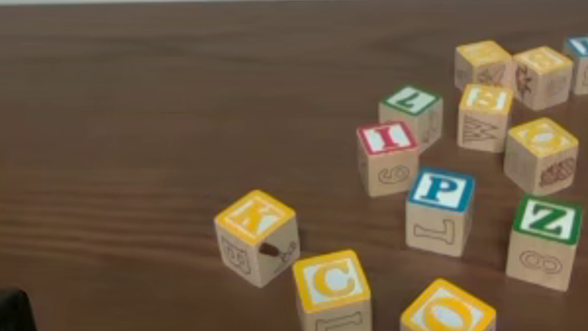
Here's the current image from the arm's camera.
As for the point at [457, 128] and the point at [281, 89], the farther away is the point at [281, 89].
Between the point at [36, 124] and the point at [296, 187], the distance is 21.2 centimetres.
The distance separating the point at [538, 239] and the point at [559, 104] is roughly 17.1 centimetres.
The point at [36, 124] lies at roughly 47.3 centimetres from the camera.
